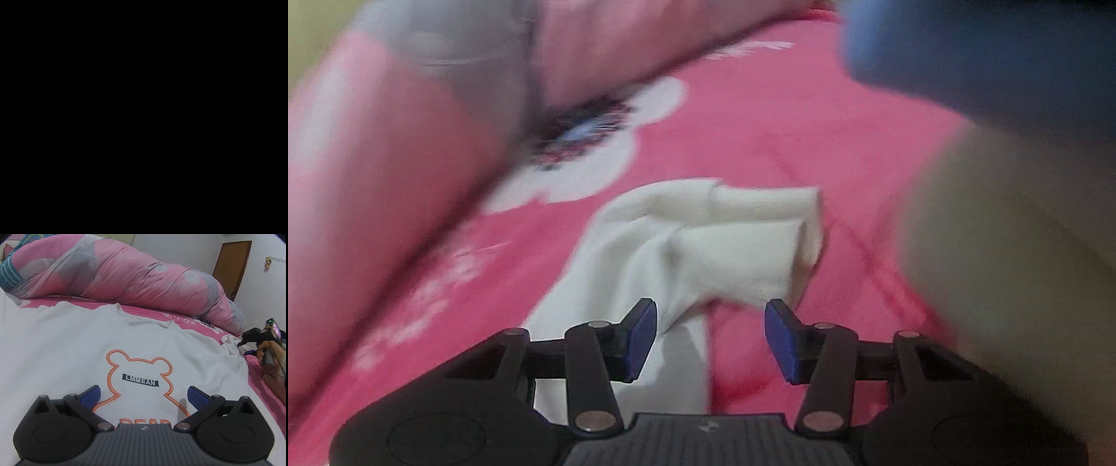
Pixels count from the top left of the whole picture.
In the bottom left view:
the big pink quilt seen at [125, 273] vs point [166, 264] nearer ... the big pink quilt seen at [125, 273]
spatial distance the orange bear seen at [140, 380] to the big pink quilt seen at [125, 273] ... 35.9 cm
point [56, 389] vs the orange bear seen at [140, 380] nearer ... point [56, 389]
more remote of point [169, 389] and point [89, 310] ... point [89, 310]
point [207, 361] camera range ... 25.5 cm
